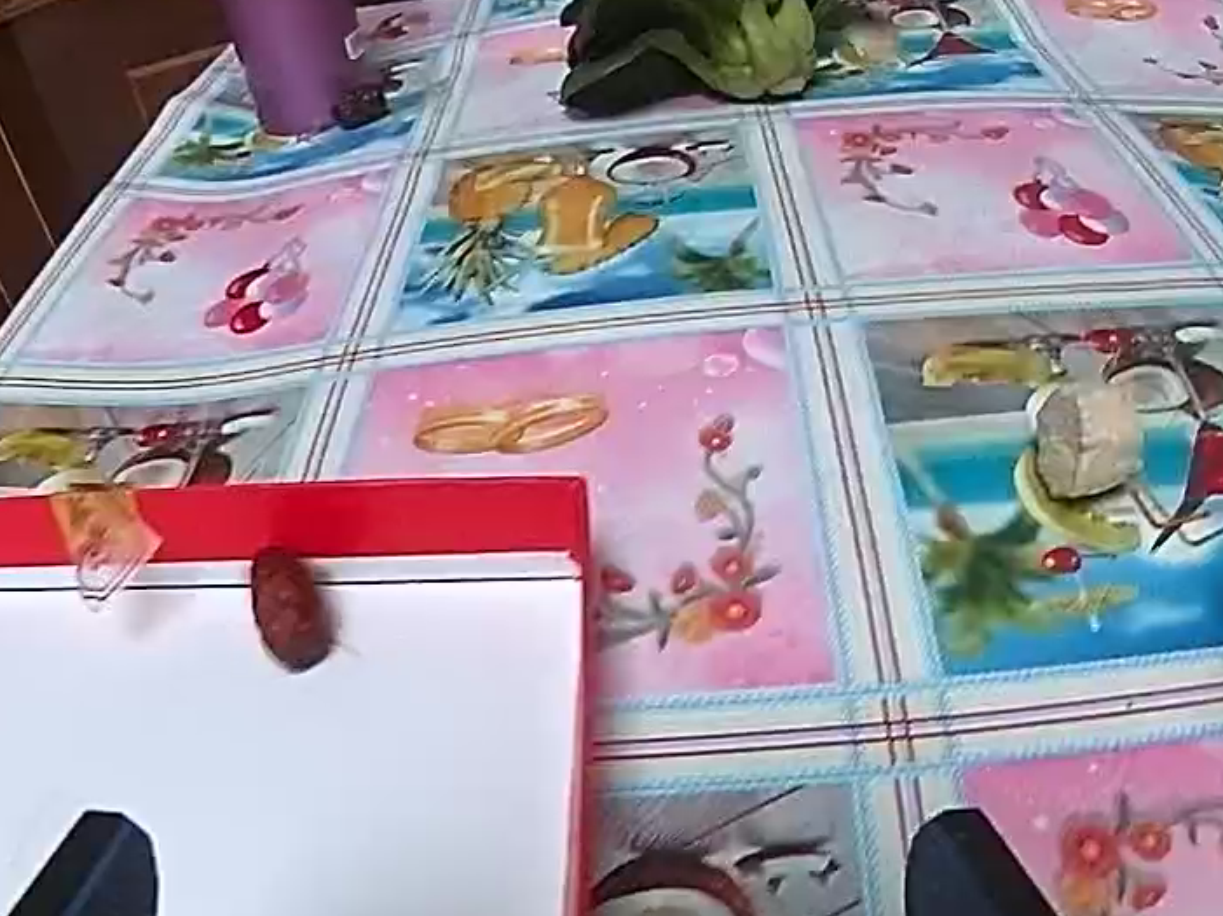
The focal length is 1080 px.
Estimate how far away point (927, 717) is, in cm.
20.3
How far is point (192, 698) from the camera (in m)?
0.233
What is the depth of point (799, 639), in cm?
22.4
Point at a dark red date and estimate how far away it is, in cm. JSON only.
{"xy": [280, 583], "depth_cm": 23.1}
